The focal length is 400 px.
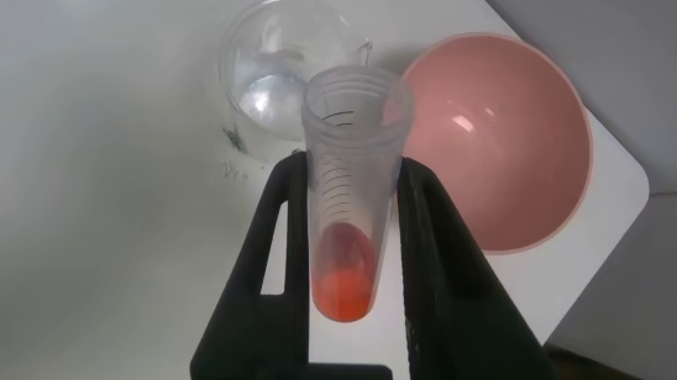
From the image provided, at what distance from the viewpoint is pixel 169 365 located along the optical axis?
0.278m

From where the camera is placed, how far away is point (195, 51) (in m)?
0.304

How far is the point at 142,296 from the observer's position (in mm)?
279

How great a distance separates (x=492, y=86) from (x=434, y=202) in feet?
0.794

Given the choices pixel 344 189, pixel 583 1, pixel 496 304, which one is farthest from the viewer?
pixel 583 1

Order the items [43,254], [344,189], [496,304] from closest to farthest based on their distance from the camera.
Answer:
[496,304] < [344,189] < [43,254]

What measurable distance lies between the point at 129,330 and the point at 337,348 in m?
0.152

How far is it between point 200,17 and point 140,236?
17.4 cm

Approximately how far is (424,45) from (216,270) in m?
0.252

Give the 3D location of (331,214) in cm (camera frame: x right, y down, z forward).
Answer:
(-0.2, 0.7, 12.5)

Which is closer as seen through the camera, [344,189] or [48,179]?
[344,189]

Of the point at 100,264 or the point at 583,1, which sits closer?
the point at 100,264

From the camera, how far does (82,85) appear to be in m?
0.283

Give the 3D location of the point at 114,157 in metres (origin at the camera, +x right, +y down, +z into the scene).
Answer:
(-0.164, -0.024, 0.283)

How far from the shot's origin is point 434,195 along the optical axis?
10.6 cm

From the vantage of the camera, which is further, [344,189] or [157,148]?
[157,148]

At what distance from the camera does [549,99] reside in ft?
0.983

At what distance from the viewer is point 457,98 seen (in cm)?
31.8

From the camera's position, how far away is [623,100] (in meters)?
0.347

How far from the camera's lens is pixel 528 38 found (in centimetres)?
36.2

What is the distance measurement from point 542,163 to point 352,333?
0.195 meters

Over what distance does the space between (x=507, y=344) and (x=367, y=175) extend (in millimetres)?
57

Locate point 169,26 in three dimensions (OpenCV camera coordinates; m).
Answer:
(-0.130, -0.126, 0.301)
